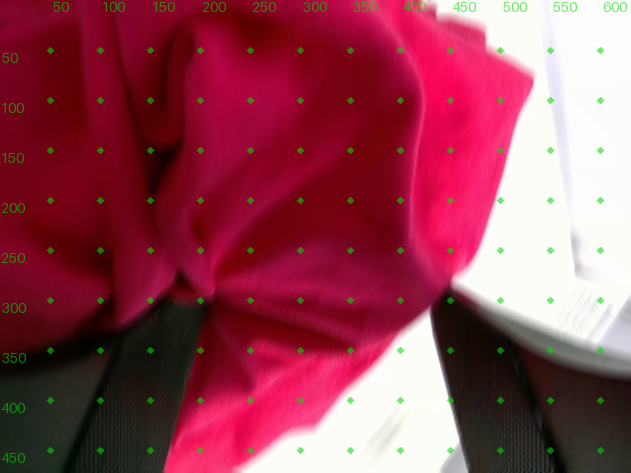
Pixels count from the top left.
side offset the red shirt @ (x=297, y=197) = left 0.4 cm
